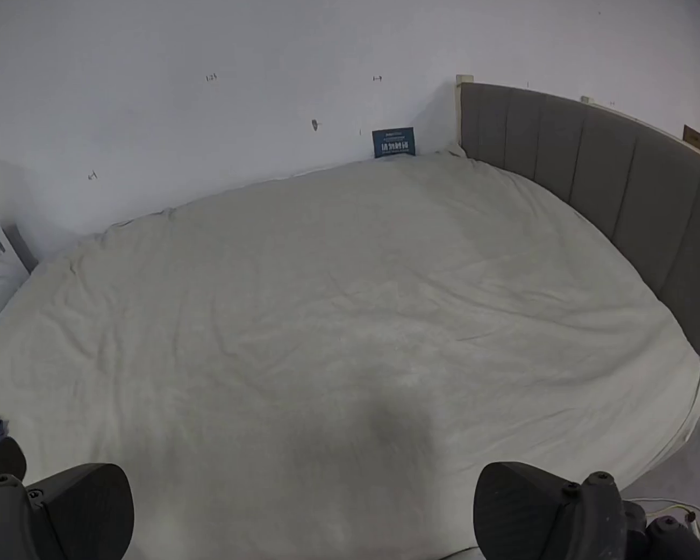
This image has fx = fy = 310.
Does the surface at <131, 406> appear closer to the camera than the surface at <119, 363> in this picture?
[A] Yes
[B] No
[A]
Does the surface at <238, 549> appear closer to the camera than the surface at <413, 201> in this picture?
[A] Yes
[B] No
[A]
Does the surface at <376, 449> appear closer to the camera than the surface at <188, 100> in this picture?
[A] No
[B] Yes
[B]
